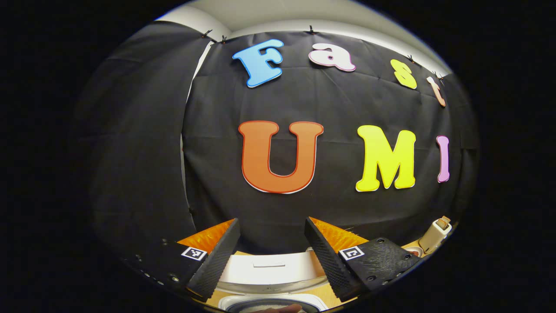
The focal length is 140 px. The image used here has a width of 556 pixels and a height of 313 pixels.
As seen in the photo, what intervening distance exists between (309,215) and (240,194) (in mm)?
300

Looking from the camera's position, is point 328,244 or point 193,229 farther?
point 193,229

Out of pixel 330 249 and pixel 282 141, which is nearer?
pixel 330 249

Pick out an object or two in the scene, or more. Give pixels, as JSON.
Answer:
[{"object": "cream toaster", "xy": [434, 237]}, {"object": "rice cooker", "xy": [271, 278]}, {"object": "bench", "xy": [328, 298]}]

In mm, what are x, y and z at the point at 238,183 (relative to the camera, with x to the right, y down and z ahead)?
(-160, 115, 539)

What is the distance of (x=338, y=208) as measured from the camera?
495mm

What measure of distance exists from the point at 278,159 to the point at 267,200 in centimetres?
19.1

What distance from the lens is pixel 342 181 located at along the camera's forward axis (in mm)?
501

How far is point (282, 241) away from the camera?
51.3 centimetres

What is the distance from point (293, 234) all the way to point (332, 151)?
1.397ft

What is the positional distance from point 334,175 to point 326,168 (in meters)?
0.04

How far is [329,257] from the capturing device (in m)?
0.07

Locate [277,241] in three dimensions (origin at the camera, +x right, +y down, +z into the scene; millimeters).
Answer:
(-1, 423, 515)

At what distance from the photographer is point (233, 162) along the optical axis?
0.55 metres

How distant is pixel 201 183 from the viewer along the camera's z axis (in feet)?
1.77

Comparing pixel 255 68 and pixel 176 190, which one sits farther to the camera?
pixel 255 68

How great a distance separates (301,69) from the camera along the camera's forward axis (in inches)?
20.31

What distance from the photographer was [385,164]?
0.47 meters
